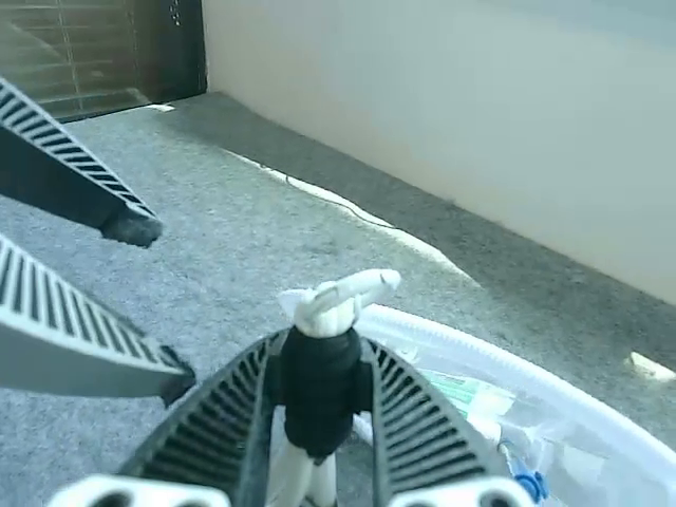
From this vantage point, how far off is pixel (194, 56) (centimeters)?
Somewhere near 76.0 centimeters.
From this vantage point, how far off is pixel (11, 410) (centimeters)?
Somewhere near 28.9 centimeters.
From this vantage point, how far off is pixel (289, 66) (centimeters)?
Somewhere near 62.4 centimeters.
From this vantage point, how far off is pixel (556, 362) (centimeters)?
Somewhere near 35.2 centimeters.
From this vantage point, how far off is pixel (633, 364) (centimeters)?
Somewhere near 35.8 centimeters.
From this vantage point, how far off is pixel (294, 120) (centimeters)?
Somewhere near 66.4 centimeters.
